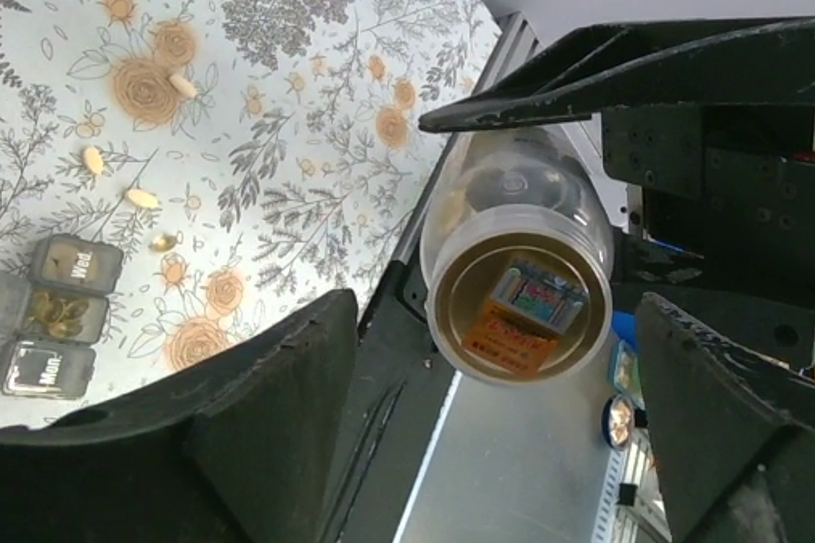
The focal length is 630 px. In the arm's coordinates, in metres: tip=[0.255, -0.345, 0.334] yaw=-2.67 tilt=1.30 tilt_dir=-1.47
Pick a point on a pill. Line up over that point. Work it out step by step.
Pill: at (90, 156)
Where the gripper would land: (491, 300)
Offset right in the image ≈ 0.016 m (as if seen from straight overhead; perspective puts the point's pixel left of the landing spot)
Offset up in the image ≈ 0.108 m
Image right, in the arm's axes = (cos(yaw), sin(yaw)) = (cos(-2.67), sin(-2.67)) = (-0.891, -0.454)
Image up, in the arm's axes = (-sin(yaw), cos(yaw)) = (0.454, -0.891)
Move = offset right × image right + offset up × image up = 0.016 × (-0.891, -0.454) + 0.108 × (0.454, -0.891) = (0.035, -0.103) m
Target = tip + move = (0.255, -0.345) + (0.035, -0.103) = (0.290, -0.448) m
Length of the move = √(0.035² + (-0.103)²) = 0.109 m
Lined up already (within 0.02 m)? 0.109 ≥ 0.02, so no
